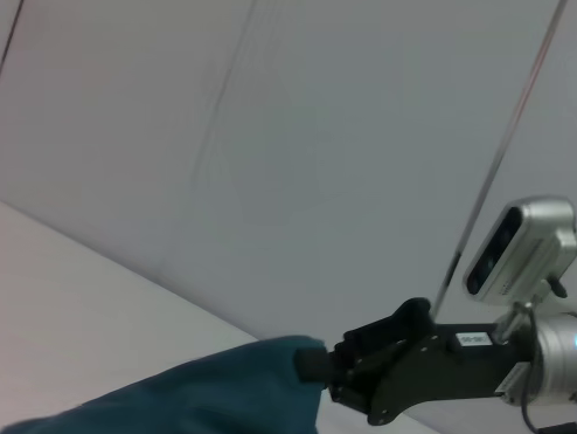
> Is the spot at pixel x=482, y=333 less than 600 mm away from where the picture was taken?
Yes.
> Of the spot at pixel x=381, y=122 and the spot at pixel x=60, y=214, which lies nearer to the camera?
Out of the spot at pixel x=381, y=122 and the spot at pixel x=60, y=214, closest to the camera is the spot at pixel x=381, y=122.
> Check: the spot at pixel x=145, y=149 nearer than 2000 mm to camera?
Yes.
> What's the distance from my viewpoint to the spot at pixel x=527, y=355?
Looking through the camera, the spot at pixel x=527, y=355 is about 468 mm away.
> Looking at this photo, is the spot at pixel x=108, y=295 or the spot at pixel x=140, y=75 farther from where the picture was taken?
Depth comparison of the spot at pixel x=108, y=295 and the spot at pixel x=140, y=75: the farther is the spot at pixel x=140, y=75.
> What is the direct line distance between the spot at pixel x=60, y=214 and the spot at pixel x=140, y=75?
A straight line from the spot at pixel x=60, y=214 to the spot at pixel x=140, y=75 would be 245 mm long.
